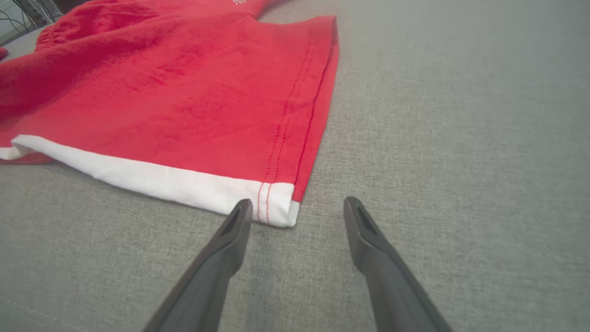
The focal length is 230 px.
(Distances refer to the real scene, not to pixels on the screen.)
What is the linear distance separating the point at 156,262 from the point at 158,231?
1.6cm

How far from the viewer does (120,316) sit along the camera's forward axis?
0.109 m

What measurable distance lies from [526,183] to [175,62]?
0.237 metres

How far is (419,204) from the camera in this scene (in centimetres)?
10.7

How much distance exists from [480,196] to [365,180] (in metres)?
0.053

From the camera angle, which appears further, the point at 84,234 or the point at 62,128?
the point at 62,128

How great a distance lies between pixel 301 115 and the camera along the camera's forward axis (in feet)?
0.448

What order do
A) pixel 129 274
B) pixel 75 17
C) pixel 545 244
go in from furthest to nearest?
pixel 75 17 > pixel 129 274 > pixel 545 244

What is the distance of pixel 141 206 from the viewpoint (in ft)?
0.429

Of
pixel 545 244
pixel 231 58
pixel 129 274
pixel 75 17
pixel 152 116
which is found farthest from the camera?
pixel 75 17

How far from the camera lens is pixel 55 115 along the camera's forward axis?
16.5cm

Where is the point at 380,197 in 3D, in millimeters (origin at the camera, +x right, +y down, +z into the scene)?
(43, 6, 111)

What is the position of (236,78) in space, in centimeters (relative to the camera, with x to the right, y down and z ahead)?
(-4.0, -7.4, 15.7)

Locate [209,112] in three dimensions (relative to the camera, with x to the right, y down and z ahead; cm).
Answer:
(-5.4, -4.7, 14.5)

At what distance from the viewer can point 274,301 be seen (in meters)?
0.099

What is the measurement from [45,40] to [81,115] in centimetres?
13.0

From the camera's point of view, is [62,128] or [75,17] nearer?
[62,128]

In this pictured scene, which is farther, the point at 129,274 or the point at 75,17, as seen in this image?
the point at 75,17

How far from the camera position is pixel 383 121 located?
0.131 metres

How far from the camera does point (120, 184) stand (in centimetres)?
12.9

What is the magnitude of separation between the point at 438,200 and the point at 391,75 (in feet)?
0.300

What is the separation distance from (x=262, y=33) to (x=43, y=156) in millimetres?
186

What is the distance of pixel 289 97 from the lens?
0.476 feet
